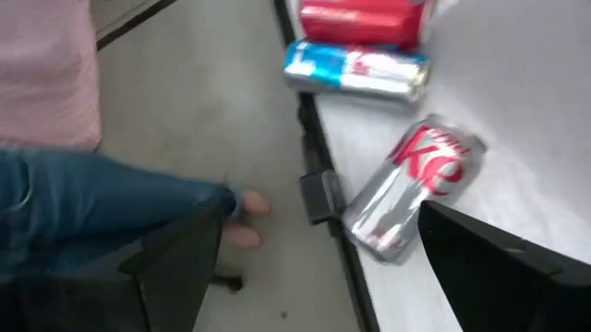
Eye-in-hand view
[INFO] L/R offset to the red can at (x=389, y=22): right: 7.0 centimeters
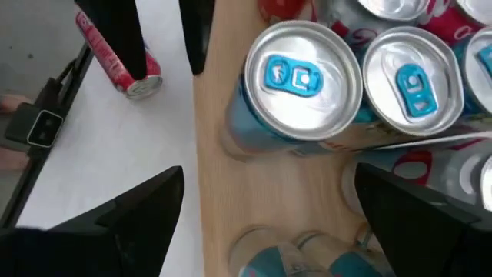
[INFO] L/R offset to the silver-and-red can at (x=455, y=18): right: 11.3 centimeters
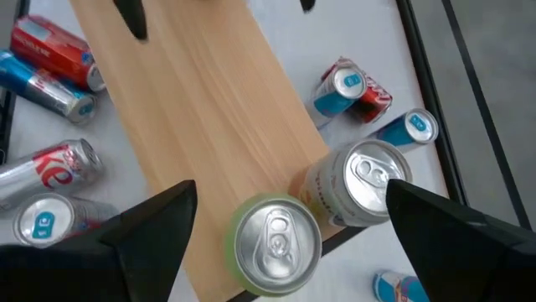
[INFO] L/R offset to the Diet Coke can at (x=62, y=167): left: 26.8 centimeters
